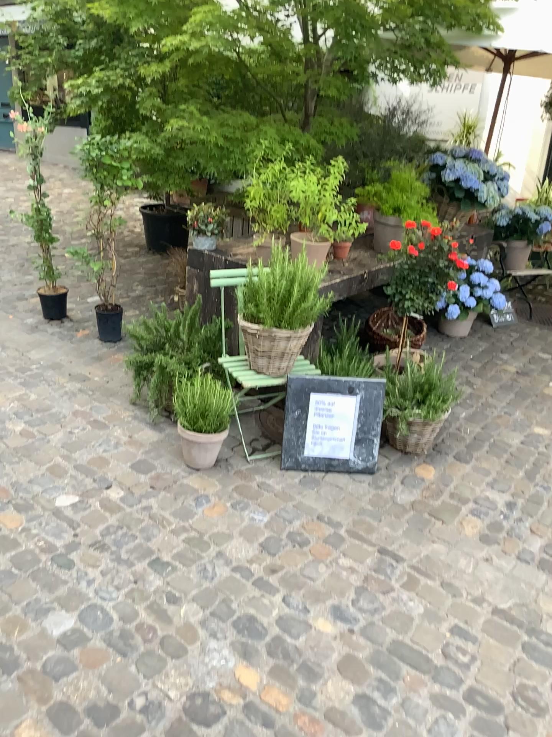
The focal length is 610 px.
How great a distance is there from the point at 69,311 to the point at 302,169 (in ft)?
7.40

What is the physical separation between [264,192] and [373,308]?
1391mm

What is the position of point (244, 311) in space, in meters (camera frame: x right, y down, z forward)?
(-0.14, -0.22, 2.75)

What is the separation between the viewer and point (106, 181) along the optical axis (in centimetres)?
378

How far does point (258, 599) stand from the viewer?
2.02 metres

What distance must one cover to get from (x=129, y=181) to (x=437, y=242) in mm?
1979

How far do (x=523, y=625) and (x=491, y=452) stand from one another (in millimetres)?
1158

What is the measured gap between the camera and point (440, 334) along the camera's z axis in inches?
173

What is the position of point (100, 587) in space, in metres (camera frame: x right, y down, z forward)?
(-0.57, 0.74, 2.00)

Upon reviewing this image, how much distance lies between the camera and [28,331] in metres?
4.06

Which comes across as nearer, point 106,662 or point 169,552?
point 106,662

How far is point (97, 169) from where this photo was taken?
12.5 ft

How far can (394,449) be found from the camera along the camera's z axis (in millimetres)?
3037

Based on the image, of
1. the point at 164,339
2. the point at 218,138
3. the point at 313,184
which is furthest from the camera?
the point at 218,138

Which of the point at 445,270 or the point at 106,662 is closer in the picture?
the point at 106,662

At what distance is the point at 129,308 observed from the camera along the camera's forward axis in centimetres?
461

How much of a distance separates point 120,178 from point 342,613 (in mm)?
2877

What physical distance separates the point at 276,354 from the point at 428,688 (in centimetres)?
147

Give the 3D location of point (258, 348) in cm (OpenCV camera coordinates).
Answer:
(-7, -6, 283)

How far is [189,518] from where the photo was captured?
7.82ft

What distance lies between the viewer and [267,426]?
306cm

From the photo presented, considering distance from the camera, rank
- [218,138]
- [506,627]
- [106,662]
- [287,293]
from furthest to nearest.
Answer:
1. [218,138]
2. [287,293]
3. [506,627]
4. [106,662]

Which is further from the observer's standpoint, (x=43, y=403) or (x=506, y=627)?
(x=43, y=403)
